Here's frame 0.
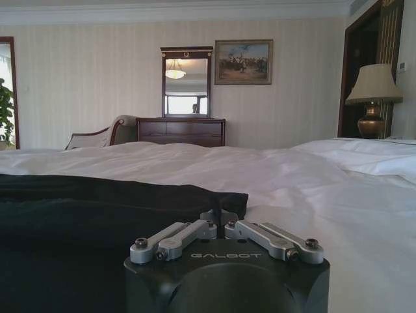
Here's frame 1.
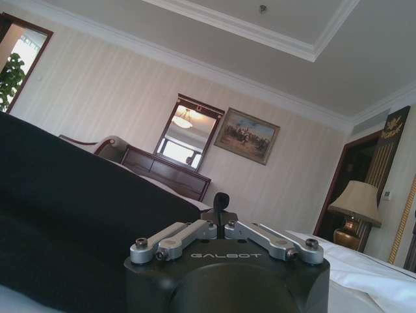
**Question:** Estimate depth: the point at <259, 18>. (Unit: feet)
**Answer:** 8.9 feet

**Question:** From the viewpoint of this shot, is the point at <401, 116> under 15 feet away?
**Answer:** yes

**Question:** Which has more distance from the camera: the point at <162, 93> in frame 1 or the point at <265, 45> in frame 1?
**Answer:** the point at <162, 93> in frame 1

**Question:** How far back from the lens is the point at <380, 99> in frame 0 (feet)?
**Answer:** 7.0 feet

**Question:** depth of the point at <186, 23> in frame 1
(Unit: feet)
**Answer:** 10.2 feet

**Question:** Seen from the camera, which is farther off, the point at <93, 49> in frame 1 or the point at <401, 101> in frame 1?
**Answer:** the point at <93, 49> in frame 1

